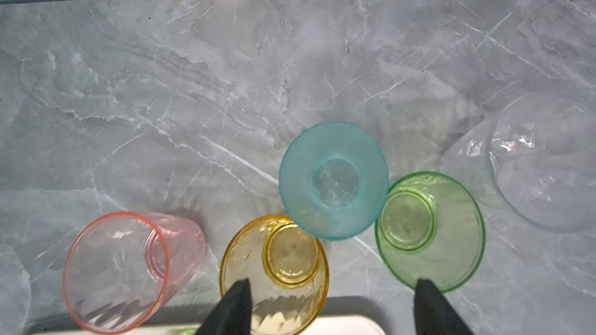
Input: From the camera's view, which side of the pink tumbler located at (133, 259) should I push, right or left, to slide it toward the short green tumbler located at (430, 229)?
(a) right (b) left
Output: (b)
Input: On a mirror-reversed display of this view, which side of the pink tumbler located at (133, 259) would the short green tumbler located at (430, 229) show up on, left or right?
(a) right (b) left
Output: (b)
Input: In top-left-origin pixel coordinates, is the y of the teal tumbler located at (332, 177) minus the y of the short green tumbler located at (430, 229) positive or negative?
(a) negative (b) positive
Output: (a)
